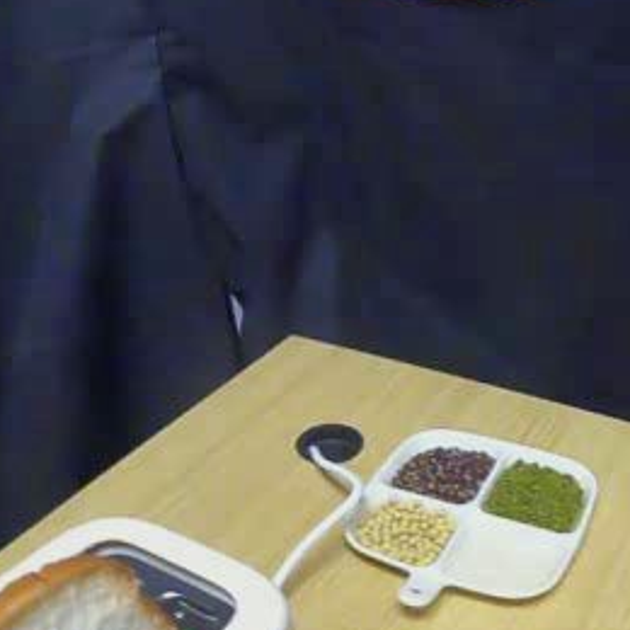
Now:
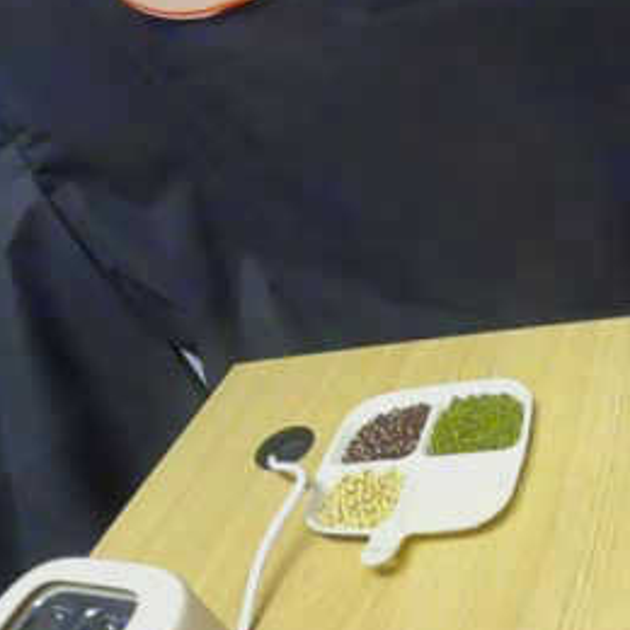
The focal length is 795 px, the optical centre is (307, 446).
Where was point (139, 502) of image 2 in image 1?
[159, 445]
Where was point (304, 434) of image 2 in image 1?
[351, 437]
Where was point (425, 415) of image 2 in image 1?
[486, 467]
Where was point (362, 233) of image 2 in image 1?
[468, 254]
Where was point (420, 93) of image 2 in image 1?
[601, 150]
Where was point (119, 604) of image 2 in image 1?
[207, 600]
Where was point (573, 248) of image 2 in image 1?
out of view
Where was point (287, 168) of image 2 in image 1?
[427, 166]
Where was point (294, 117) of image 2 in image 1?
[462, 122]
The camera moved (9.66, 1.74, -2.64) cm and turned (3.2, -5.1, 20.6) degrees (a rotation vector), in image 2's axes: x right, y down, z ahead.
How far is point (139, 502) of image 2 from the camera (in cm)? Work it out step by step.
Same point in image 1: (159, 445)
Lens distortion: too large to triangulate
Depth by eye ≈ 70.0 cm
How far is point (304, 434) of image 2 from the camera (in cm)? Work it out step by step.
Same point in image 1: (351, 437)
Lens distortion: small
Corrected for the turn = (351, 437) rotated by (-3.2, 5.1, -20.6) degrees = (423, 453)
Disparity in x = 423 - 304 = 119 px
Pixels from centre = 423 - 307 = 116 px
Depth = (focal length * move right - pixels from centre * move ahead) / disparity = (795 * 9.66 - 116 * (-2.64)) / 119 = (7679.7 - (-306.24)) / 119 = 7985.94 / 119 = 67.1 cm
